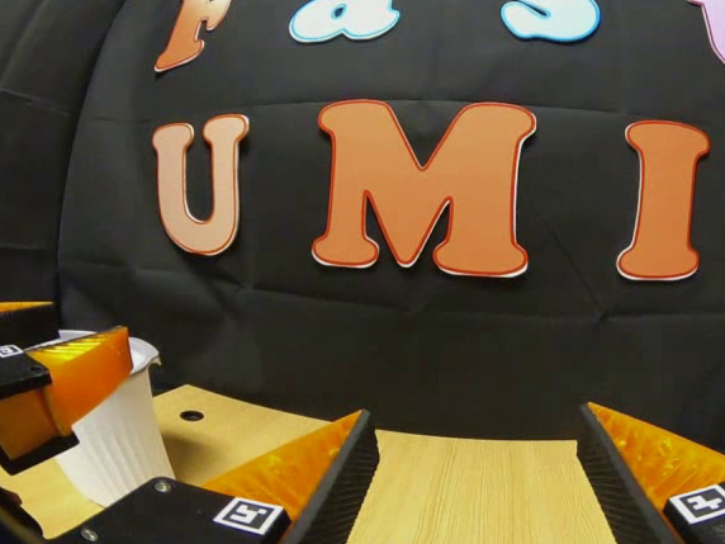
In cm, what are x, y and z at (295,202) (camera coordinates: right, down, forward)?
(-10.8, -12.1, 62.7)

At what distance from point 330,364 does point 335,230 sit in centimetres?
25.9

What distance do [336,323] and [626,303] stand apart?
0.449 metres

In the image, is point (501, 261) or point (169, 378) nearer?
point (501, 261)

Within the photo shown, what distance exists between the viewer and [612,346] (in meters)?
0.513

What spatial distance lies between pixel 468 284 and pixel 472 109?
0.927ft

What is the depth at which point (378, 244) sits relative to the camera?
58.9cm

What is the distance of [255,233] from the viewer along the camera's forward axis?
2.192 ft

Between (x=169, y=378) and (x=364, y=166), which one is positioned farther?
(x=169, y=378)

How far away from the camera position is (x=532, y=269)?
1.730 feet

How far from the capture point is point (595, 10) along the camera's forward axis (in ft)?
1.370

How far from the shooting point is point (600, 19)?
1.373 ft

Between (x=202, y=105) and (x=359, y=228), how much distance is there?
41.2 centimetres

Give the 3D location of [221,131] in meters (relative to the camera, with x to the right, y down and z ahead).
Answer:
(-0.260, -0.264, 0.643)

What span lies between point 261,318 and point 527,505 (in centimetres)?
54.6

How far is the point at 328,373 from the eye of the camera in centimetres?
68.5

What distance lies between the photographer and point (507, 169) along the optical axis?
50.5cm

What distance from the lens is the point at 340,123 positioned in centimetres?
56.8

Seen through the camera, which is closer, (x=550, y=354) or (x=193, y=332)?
(x=550, y=354)

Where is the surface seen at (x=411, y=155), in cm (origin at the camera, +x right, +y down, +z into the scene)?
(6.4, -18.5, 54.3)

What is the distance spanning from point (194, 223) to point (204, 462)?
0.470 metres
